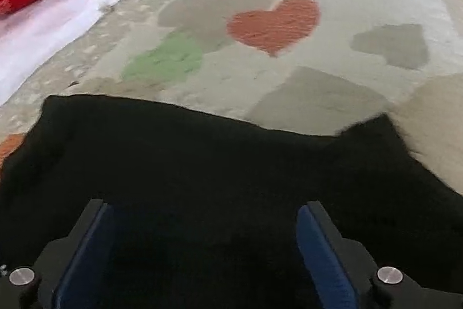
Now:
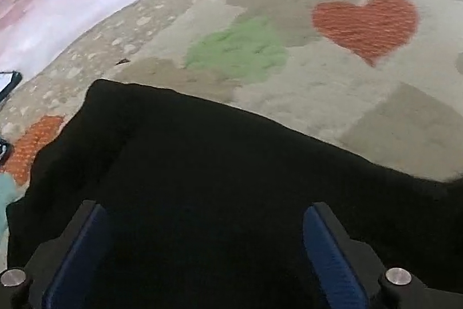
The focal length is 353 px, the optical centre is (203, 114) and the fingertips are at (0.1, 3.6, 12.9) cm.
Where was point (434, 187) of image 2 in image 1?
[322, 140]
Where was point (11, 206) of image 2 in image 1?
out of view
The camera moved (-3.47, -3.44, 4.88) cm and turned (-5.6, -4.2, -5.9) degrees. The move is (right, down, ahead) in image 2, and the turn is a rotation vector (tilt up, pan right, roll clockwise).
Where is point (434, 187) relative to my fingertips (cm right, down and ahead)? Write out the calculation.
In image 1: (322, 140)
Lens distortion: too large to triangulate
Depth by eye ≈ 15.2 cm
Right of the camera ≈ 12.0 cm
Down from the camera ≈ 3.8 cm
Offset = (right, down, depth) − fingertips = (12.0, 3.8, 15.2) − (0.1, 3.6, 12.9) = (11.9, 0.2, 2.3) cm
If I closed now, would that point be between the fingertips? no
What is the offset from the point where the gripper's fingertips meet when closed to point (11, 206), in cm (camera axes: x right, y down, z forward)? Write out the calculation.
In image 1: out of view, so can't triangulate
Depth by eye ≈ 23.4 cm
Right of the camera ≈ -14.7 cm
Down from the camera ≈ 7.1 cm
Offset = (right, down, depth) − fingertips = (-14.7, 7.1, 23.4) − (0.1, 3.6, 12.9) = (-14.8, 3.5, 10.5) cm
If I closed now, would that point be between the fingertips? no
